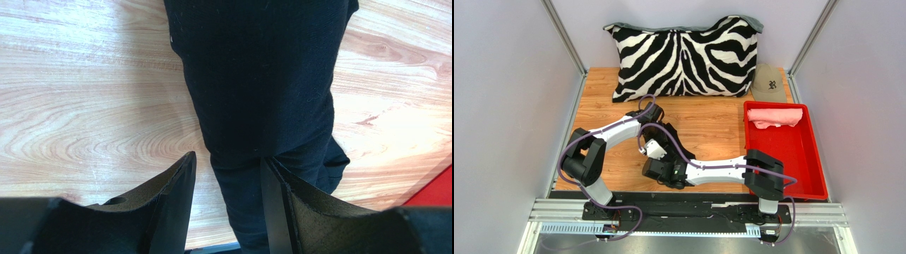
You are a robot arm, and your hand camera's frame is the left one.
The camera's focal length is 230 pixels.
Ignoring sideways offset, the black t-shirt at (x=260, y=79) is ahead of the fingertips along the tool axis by 1.4 centimeters.
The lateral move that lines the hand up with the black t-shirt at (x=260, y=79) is 1.6 centimeters right.
